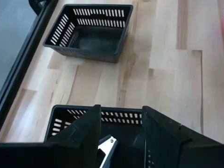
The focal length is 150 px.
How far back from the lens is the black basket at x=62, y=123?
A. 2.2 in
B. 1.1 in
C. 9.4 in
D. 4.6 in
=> C. 9.4 in
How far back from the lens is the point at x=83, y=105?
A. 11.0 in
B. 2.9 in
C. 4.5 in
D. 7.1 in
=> A. 11.0 in
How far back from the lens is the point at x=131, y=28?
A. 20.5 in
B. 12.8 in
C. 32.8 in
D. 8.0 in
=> B. 12.8 in
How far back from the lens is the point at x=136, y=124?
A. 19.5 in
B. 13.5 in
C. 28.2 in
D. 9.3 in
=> D. 9.3 in
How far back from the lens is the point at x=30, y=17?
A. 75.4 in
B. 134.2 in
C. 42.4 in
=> A. 75.4 in
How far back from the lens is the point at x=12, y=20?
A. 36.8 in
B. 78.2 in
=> B. 78.2 in
